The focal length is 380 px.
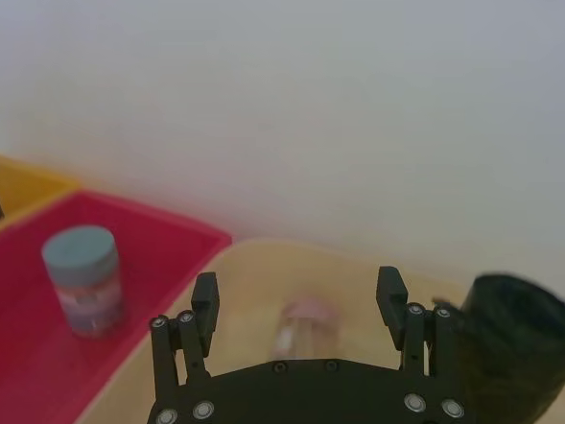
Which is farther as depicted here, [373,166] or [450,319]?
[373,166]

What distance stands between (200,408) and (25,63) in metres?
0.428

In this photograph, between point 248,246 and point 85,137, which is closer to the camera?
point 248,246

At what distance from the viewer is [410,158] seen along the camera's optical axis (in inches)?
10.60

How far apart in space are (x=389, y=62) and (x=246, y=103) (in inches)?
4.66

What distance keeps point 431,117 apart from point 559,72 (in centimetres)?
7.1

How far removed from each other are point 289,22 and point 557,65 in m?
0.163

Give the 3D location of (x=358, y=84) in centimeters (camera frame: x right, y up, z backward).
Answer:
(5.2, 8.7, -25.7)

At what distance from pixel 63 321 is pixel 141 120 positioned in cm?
19.3

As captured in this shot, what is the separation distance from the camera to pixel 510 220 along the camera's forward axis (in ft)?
0.852

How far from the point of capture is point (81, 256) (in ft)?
0.888

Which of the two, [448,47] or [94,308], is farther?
[94,308]

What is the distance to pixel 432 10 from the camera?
214mm

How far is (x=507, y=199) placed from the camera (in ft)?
0.830

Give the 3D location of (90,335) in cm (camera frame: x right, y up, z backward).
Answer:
(-15.4, -9.9, -30.2)

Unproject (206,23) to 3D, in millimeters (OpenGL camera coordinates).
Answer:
(-57, 143, -283)

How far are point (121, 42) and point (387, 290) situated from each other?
0.308 meters

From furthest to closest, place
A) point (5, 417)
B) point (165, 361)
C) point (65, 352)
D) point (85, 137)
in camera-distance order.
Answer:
point (85, 137) → point (65, 352) → point (5, 417) → point (165, 361)

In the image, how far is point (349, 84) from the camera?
0.851 feet

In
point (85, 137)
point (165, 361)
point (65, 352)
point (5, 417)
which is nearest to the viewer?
point (165, 361)

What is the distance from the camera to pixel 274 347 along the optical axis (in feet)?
0.990

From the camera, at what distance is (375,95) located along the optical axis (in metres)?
0.255

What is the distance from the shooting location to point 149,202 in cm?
41.4
